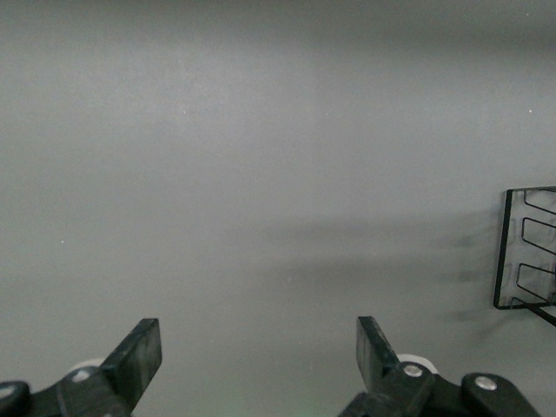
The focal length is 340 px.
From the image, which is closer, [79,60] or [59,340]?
[79,60]

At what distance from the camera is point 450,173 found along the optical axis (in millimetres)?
578

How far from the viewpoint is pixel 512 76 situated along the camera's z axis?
1.803ft

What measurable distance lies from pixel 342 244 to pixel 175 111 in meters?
0.356

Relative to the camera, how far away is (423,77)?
543 mm

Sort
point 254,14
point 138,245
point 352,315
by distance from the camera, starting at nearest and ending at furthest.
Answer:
point 254,14
point 138,245
point 352,315

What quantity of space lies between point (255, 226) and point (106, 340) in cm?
34.7

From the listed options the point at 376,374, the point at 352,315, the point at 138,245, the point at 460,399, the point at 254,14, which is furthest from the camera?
the point at 352,315

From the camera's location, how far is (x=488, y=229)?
0.602 metres

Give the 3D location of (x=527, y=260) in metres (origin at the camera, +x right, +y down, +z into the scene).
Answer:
(0.456, 0.089, 0.615)

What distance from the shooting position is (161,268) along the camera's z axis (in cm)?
58.6

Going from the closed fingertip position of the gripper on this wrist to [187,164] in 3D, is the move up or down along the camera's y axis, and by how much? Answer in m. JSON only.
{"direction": "up", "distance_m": 0.140}

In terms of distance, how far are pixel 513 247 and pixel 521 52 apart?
0.332 m

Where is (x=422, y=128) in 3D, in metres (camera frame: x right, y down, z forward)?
(0.237, -0.140, 0.560)

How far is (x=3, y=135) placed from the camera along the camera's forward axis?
52.9 cm

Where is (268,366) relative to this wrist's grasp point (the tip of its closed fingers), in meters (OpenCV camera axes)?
(-0.012, 0.229, 0.469)

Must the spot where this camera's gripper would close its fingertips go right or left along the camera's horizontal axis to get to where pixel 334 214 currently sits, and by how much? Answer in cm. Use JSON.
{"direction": "right", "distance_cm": 10.4}

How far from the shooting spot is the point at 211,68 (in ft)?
1.722

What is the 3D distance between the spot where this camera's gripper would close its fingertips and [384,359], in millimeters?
68

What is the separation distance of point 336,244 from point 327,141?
179 millimetres

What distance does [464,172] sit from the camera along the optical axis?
579 mm

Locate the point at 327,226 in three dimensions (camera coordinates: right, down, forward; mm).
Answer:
(80, 24, 585)

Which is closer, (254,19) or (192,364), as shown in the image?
(254,19)

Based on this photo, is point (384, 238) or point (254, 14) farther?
point (384, 238)

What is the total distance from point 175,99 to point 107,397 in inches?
20.14

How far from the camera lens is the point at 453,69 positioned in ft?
1.781

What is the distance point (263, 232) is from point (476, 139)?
0.396 metres
